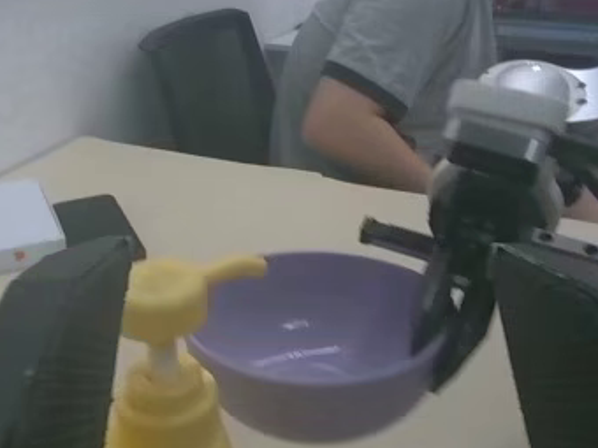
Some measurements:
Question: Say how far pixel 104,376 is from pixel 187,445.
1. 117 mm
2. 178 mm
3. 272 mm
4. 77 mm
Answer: 1.

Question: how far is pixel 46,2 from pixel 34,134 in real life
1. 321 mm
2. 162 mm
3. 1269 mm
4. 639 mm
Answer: 2.

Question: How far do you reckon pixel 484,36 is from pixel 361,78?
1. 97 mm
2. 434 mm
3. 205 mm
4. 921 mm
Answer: 3.

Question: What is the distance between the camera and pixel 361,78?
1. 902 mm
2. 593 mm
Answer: 1.

